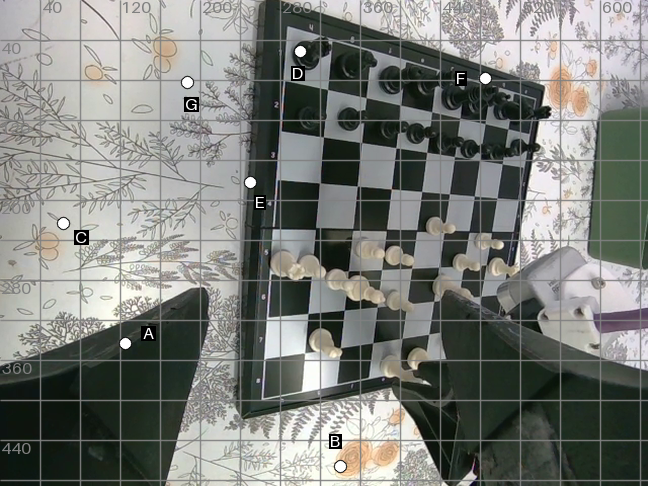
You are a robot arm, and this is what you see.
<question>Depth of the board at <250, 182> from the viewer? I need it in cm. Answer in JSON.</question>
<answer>{"result_cm": 26.7}</answer>
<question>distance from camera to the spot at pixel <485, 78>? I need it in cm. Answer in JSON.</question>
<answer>{"result_cm": 33.4}</answer>
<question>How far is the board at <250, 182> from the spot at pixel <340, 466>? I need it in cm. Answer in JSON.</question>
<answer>{"result_cm": 27.4}</answer>
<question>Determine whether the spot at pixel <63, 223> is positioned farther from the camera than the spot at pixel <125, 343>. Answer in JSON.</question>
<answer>{"result": true}</answer>
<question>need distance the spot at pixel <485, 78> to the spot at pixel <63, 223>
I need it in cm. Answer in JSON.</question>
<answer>{"result_cm": 33.4}</answer>
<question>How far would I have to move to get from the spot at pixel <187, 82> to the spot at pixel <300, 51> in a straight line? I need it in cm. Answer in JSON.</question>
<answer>{"result_cm": 7.3}</answer>
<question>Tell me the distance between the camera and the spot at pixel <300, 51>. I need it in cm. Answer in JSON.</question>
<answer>{"result_cm": 25.0}</answer>
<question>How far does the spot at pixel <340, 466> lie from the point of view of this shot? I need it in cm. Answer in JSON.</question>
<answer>{"result_cm": 36.5}</answer>
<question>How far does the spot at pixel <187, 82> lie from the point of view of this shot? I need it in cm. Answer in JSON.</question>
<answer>{"result_cm": 24.1}</answer>
